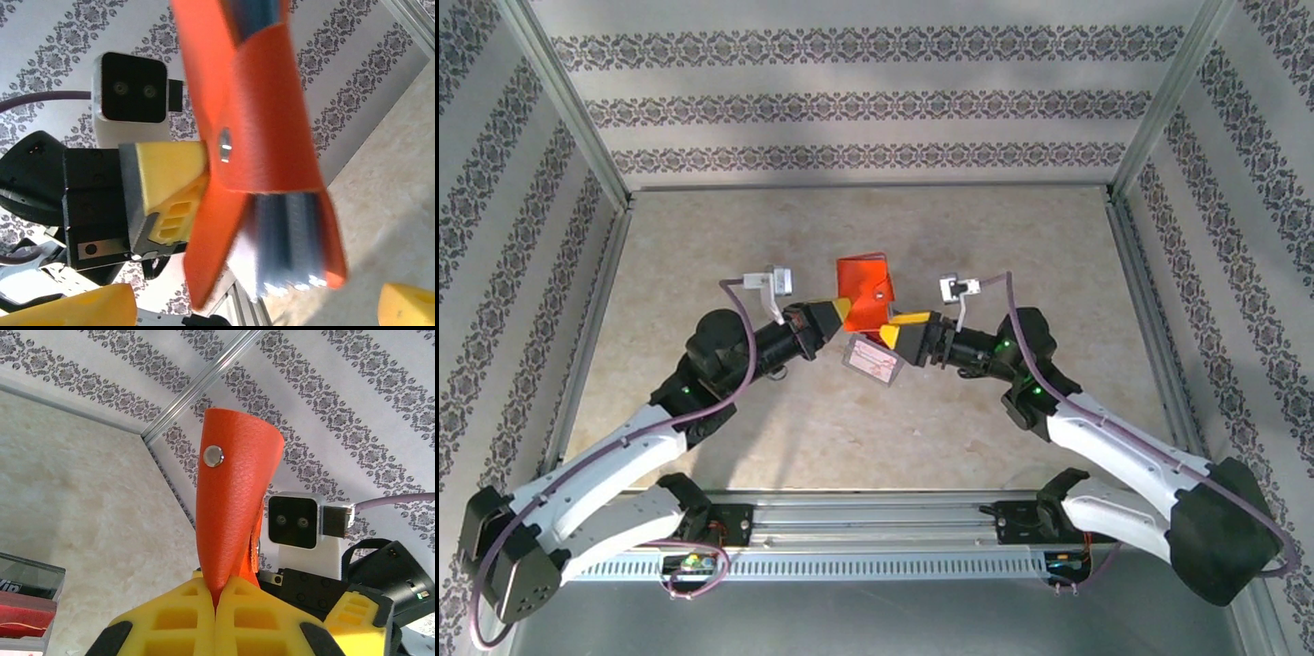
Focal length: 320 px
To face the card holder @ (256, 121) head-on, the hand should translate 0.0 cm to the left and 4.9 cm up.
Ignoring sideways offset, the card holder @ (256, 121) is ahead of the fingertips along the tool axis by 1.8 cm.
